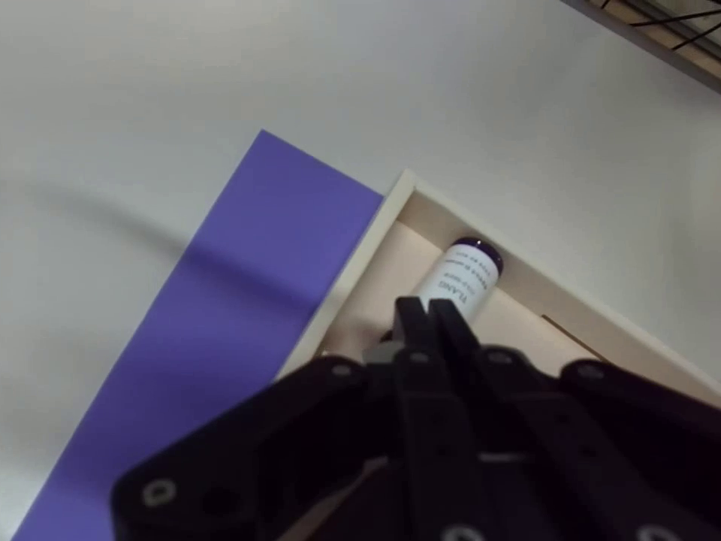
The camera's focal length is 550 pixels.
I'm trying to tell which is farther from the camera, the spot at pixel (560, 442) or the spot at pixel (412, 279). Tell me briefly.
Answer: Farther: the spot at pixel (412, 279)
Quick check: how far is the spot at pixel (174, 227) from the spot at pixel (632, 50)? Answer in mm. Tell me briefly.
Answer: About 325 mm apart.
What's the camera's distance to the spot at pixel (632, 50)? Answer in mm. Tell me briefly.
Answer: Its depth is about 373 mm.
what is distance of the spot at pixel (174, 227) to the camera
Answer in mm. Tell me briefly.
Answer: 209 mm or so.
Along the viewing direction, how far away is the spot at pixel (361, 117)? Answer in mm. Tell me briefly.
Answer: Maybe 264 mm.
